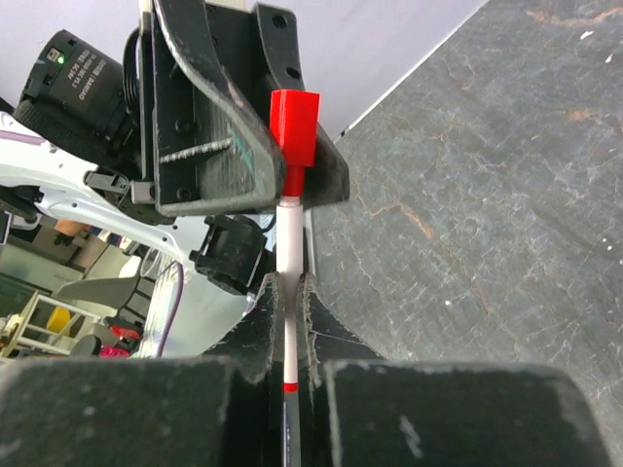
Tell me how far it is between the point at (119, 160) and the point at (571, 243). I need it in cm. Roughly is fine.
34 cm
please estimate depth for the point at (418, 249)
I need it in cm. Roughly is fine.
45 cm
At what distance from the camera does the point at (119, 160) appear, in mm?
275 mm
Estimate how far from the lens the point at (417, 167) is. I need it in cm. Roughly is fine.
51 cm
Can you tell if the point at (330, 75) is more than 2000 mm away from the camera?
no
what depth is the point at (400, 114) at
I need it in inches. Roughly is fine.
23 in
